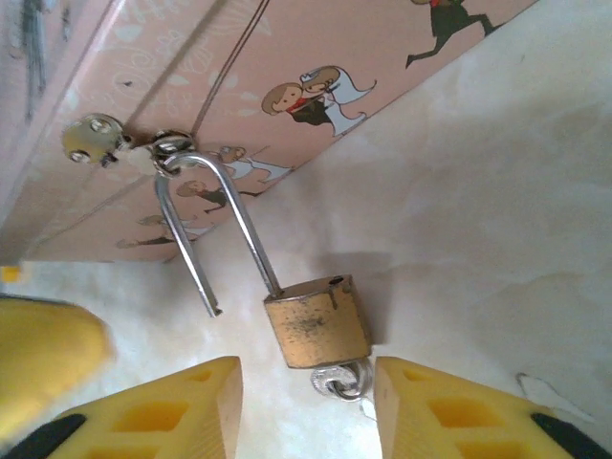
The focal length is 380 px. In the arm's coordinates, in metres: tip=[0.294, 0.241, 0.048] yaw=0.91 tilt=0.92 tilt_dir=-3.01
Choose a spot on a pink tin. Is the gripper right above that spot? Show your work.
Pink tin: at (191, 96)
Spot straight below the gripper: (375, 358)
Gap right in the picture ≈ -0.017 m
Gap up in the picture ≈ 0.071 m
Picture right, in the arm's axes = (cos(yaw), sin(yaw)) = (cos(0.91), sin(0.91)) = (0.614, 0.790)
Picture up, in the arm's axes = (-sin(yaw), cos(yaw)) = (-0.790, 0.614)
Move = gap right * picture right + gap up * picture up = -0.017 * (0.614, 0.790) + 0.071 * (-0.790, 0.614) = (-0.067, 0.030) m
Goal = tip + move = (0.294, 0.241) + (-0.067, 0.030) = (0.227, 0.271) m
Length of the move = sqrt((-0.067)^2 + 0.030^2) = 0.073 m
Lined up (within 0.02 m)? 0.073 >= 0.02, so no
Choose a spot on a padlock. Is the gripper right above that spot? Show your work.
Padlock: at (316, 330)
Spot straight below the gripper: (375, 358)
Gap right in the picture ≈ -0.014 m
Gap up in the picture ≈ 0.008 m
Picture right, in the arm's axes = (cos(yaw), sin(yaw)) = (cos(0.91), sin(0.91)) = (0.614, 0.790)
Picture up, in the arm's axes = (-sin(yaw), cos(yaw)) = (-0.790, 0.614)
Move = gap right * picture right + gap up * picture up = -0.014 * (0.614, 0.790) + 0.008 * (-0.790, 0.614) = (-0.015, -0.006) m
Goal = tip + move = (0.294, 0.241) + (-0.015, -0.006) = (0.279, 0.235) m
Length of the move = sqrt((-0.015)^2 + (-0.006)^2) = 0.016 m
Lined up (within 0.02 m)? 0.016 < 0.02, so yes
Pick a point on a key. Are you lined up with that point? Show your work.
Key: at (339, 382)
Spot straight below the gripper: (375, 358)
Gap right in the picture ≈ -0.019 m
Gap up in the picture ≈ -0.012 m
Picture right, in the arm's axes = (cos(yaw), sin(yaw)) = (cos(0.91), sin(0.91)) = (0.614, 0.790)
Picture up, in the arm's axes = (-sin(yaw), cos(yaw)) = (-0.790, 0.614)
Move = gap right * picture right + gap up * picture up = -0.019 * (0.614, 0.790) + (-0.012) * (-0.790, 0.614) = (-0.002, -0.022) m
Goal = tip + move = (0.294, 0.241) + (-0.002, -0.022) = (0.292, 0.219) m
Length of the move = sqrt((-0.002)^2 + (-0.022)^2) = 0.022 m
Lined up (within 0.02 m)? 0.022 >= 0.02, so no
